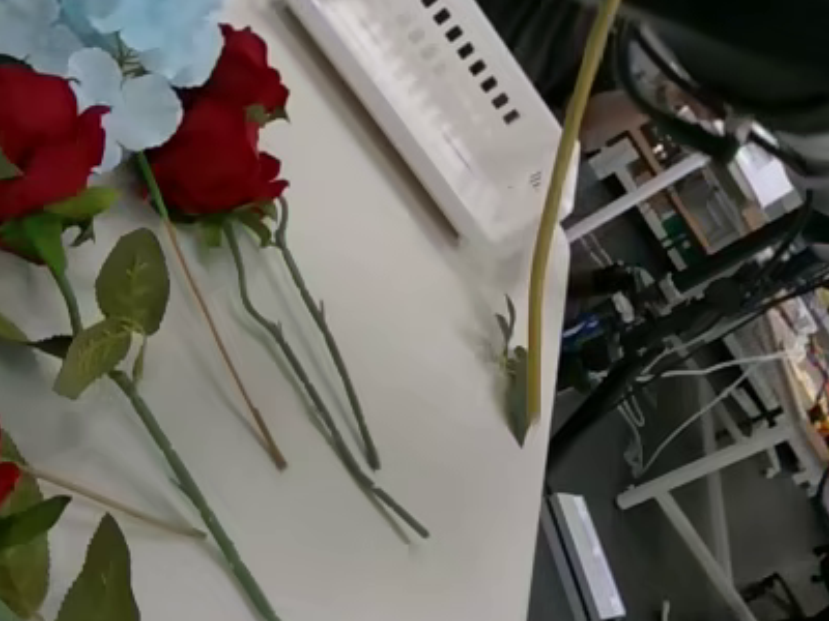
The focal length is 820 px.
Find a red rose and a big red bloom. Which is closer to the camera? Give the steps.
Red rose: at (46, 129), depth ≈ 33.7 cm
Big red bloom: at (214, 158), depth ≈ 46.7 cm
Comparison: 33.7 < 46.7
Closer to the camera: red rose
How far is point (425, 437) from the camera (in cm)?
60.4
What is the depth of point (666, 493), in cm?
295.1
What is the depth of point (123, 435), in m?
0.38
